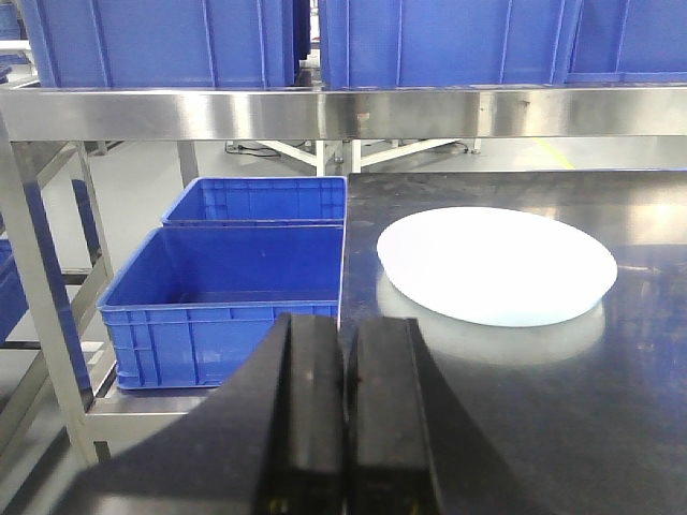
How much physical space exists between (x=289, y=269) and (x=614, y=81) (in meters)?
0.731

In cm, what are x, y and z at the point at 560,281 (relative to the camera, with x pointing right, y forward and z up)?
(17.1, 40.1, -3.5)

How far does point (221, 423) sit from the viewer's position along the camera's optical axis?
7.3 cm

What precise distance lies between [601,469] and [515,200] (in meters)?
0.360

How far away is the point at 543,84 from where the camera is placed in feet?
2.220

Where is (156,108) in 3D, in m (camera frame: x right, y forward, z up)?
(-0.214, 0.641, 0.153)

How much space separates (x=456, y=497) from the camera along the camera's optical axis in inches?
2.46

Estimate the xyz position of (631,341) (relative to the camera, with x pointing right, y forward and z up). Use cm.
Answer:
(19.6, 35.2, -7.0)

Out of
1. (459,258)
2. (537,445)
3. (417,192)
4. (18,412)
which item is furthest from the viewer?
(18,412)

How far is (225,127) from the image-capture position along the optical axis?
0.650 meters

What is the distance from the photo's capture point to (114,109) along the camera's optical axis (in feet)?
2.103

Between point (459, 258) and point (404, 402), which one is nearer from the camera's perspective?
point (404, 402)

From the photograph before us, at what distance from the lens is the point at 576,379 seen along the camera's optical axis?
31.8 cm

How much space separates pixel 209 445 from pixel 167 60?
661 mm

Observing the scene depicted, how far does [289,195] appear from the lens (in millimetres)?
1363

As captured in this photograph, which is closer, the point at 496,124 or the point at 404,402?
the point at 404,402

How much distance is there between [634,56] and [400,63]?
384 mm

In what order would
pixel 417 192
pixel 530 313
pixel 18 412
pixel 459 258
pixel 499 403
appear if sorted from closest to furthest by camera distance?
pixel 499 403 < pixel 530 313 < pixel 459 258 < pixel 417 192 < pixel 18 412

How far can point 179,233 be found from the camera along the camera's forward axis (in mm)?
1171

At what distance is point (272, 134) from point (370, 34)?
0.567 feet

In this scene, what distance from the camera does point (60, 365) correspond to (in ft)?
2.732

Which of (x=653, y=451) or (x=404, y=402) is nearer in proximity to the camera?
(x=404, y=402)

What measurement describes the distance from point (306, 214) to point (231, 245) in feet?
0.873
